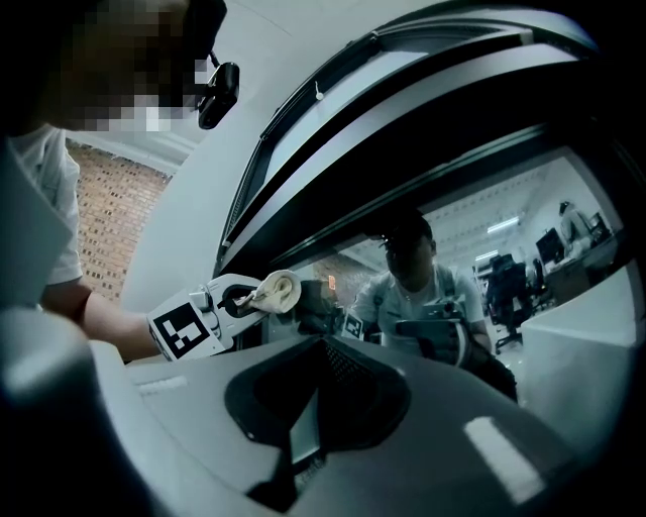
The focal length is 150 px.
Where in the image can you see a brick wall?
(102, 213)

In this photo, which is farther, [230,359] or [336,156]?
[336,156]

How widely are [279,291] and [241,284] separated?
6.9cm

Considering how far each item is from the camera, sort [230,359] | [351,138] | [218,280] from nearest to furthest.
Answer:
[230,359] < [351,138] < [218,280]

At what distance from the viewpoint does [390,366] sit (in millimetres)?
56

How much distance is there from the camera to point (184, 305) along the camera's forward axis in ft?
0.471

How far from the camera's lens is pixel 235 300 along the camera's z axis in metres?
0.229

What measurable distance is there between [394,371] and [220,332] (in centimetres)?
22.6

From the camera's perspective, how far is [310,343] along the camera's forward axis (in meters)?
0.092

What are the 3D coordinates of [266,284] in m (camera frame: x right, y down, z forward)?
(-0.086, 0.040, 0.222)

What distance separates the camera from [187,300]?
0.149 meters

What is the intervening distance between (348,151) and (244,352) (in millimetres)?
196

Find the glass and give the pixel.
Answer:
(474, 264)

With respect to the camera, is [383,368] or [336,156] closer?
[383,368]

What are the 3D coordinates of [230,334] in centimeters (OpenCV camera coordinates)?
(-13.7, 11.3, 19.2)

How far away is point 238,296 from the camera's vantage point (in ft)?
0.804

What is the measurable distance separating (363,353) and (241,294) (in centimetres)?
24.4

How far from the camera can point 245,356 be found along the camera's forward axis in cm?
6.2

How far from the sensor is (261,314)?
0.239 m

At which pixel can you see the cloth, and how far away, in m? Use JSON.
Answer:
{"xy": [275, 294], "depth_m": 0.229}
